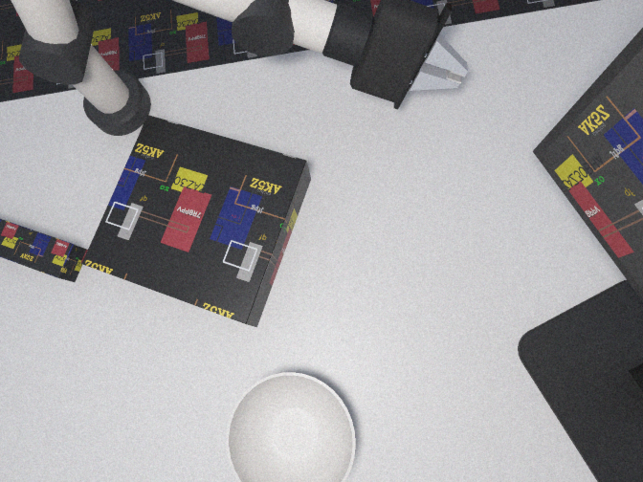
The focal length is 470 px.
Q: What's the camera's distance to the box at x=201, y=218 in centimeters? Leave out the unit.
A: 54.8
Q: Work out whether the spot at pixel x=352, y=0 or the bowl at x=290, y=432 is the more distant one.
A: spot at pixel x=352, y=0
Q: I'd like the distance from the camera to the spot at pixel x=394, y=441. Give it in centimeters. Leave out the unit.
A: 54.1
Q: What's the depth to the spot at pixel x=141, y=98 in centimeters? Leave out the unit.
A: 62.8
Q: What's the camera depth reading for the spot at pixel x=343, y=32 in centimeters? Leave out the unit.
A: 48.5
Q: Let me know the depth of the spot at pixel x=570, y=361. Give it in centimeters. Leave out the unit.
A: 54.1
